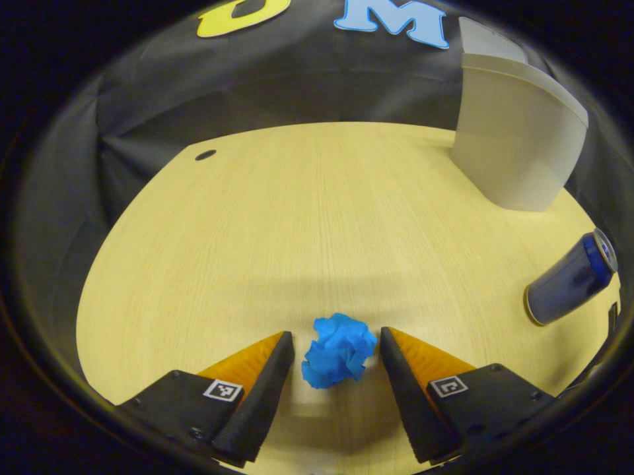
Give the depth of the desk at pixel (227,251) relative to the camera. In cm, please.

19.1

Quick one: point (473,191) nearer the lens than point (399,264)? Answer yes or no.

no

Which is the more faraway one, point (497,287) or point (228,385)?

point (497,287)

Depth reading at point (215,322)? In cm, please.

14.2

